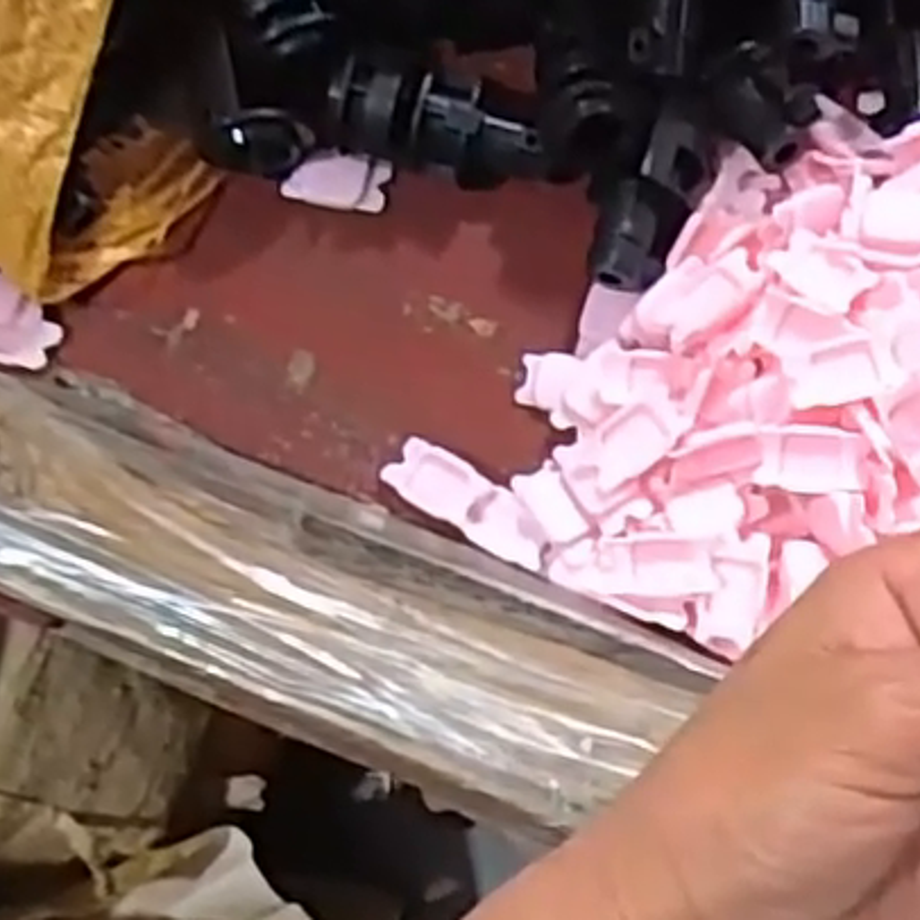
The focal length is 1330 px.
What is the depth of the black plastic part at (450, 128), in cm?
30.9
